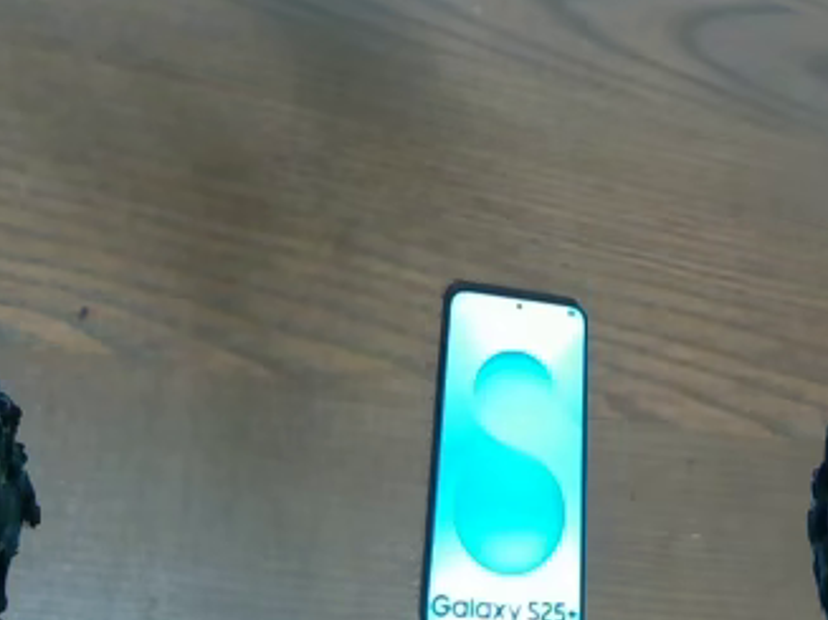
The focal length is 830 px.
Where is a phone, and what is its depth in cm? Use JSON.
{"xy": [502, 583], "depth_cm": 37.5}
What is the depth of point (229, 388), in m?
0.374
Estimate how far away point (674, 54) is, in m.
0.520
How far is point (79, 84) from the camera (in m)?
0.406
